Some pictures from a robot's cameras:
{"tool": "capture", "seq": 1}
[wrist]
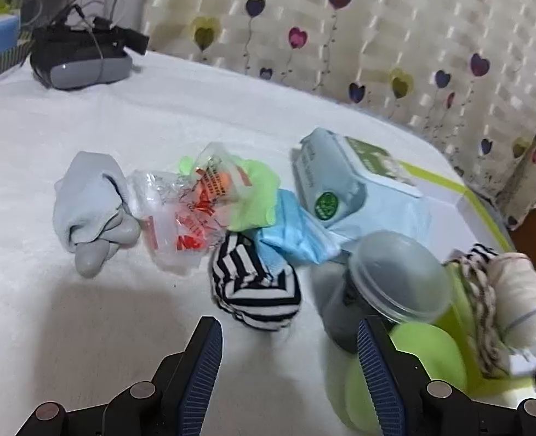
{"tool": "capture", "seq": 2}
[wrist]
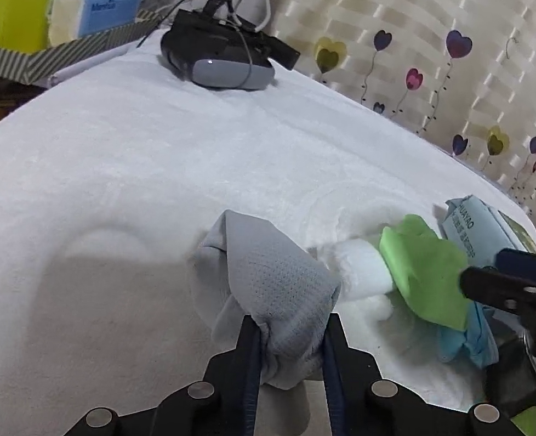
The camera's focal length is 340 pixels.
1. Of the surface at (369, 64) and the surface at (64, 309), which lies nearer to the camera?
the surface at (64, 309)
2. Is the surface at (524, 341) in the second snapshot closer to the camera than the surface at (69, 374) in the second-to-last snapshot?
no
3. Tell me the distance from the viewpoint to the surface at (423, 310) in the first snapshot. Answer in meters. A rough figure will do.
0.17 meters
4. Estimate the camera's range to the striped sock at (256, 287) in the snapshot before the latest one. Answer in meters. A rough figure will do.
0.19 meters
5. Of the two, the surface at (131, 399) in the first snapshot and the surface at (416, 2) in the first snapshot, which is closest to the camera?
the surface at (131, 399) in the first snapshot
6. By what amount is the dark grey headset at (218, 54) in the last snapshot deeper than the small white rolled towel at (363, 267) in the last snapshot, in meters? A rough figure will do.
0.14 meters
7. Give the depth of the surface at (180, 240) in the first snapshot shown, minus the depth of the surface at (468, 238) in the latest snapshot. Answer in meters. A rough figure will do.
-0.08 meters
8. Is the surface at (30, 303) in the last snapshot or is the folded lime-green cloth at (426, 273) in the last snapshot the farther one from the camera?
the folded lime-green cloth at (426, 273) in the last snapshot
